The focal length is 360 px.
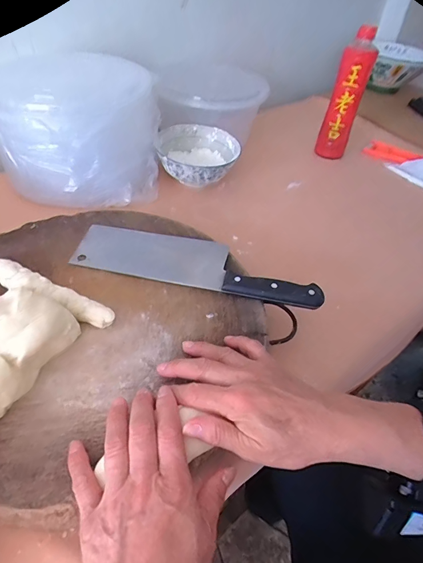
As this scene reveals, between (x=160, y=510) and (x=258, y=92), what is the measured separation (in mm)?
699

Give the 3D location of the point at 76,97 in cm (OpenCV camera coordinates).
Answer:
(-19.4, -26.4, 51.8)

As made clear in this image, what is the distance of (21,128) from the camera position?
0.48 metres

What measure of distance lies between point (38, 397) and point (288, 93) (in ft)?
4.17

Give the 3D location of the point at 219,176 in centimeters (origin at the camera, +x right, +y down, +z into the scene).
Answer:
(1.3, -17.6, 60.8)

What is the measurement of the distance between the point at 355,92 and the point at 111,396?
2.255 feet

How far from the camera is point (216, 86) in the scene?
75.1cm

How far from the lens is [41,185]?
533 millimetres

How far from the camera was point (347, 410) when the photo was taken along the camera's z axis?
27.8 centimetres

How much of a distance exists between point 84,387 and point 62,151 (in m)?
0.34

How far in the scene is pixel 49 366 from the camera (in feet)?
1.09

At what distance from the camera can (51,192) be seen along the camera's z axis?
0.53 meters

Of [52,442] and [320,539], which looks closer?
[52,442]

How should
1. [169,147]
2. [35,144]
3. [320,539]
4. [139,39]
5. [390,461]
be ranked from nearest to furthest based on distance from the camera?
1. [390,461]
2. [320,539]
3. [35,144]
4. [169,147]
5. [139,39]

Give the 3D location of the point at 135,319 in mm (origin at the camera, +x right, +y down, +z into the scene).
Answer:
(-79, 40, 377)

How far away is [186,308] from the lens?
1.293ft

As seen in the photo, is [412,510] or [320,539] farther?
[320,539]

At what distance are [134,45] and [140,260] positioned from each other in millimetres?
541

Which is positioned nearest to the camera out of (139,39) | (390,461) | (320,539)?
(390,461)

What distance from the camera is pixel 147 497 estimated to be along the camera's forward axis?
0.23 m

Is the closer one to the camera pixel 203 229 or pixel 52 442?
pixel 52 442

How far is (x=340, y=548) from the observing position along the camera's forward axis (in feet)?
1.38

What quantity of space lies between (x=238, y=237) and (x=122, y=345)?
26.6 centimetres
